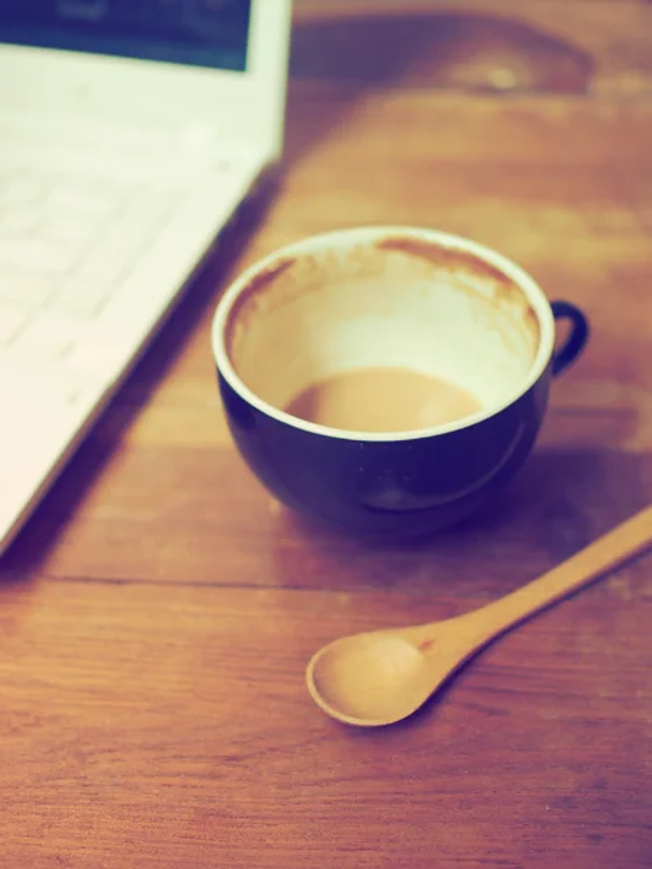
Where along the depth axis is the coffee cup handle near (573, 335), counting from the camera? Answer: Approx. 35.5cm.
